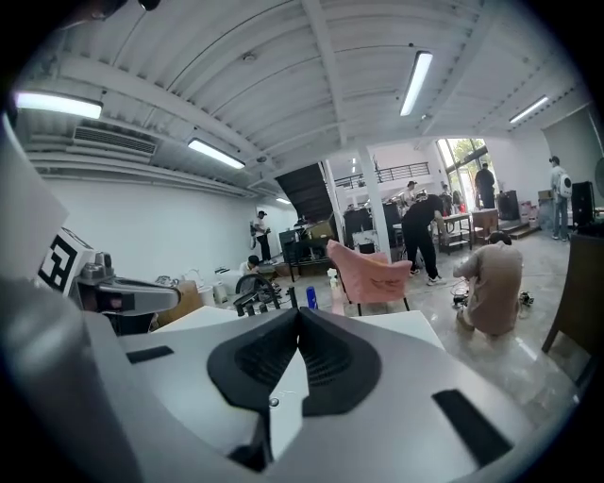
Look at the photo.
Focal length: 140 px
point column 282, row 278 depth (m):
3.42
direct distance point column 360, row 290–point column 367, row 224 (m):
2.32
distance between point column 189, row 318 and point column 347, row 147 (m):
3.82
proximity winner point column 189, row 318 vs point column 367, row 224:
point column 189, row 318
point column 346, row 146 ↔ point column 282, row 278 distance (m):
3.46
